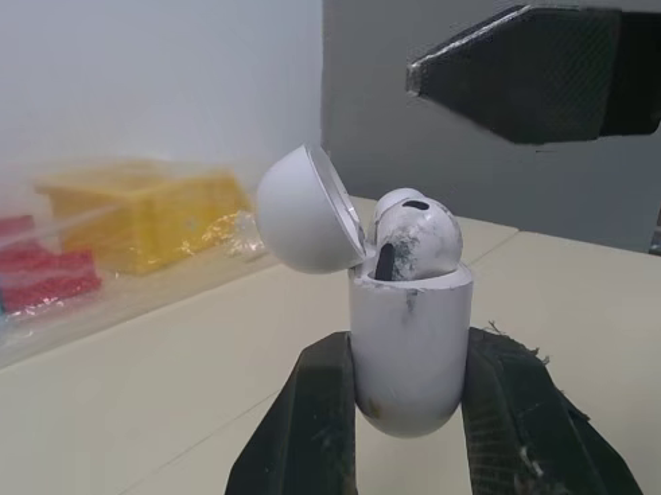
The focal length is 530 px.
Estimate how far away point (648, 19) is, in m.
0.106
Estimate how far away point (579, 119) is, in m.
0.108
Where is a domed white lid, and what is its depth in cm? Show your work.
Position in the image: (308, 213)
Opposite edges: (276, 163), (334, 271)
Apparent size = sqrt((334 - 276)**2 + (271 - 163)**2) = 123 px
True size ~ 1.9 cm
Depth = focal length * true size / apparent size = 530 * 1.9 / 123 = 8.2 cm
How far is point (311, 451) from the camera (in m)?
0.065
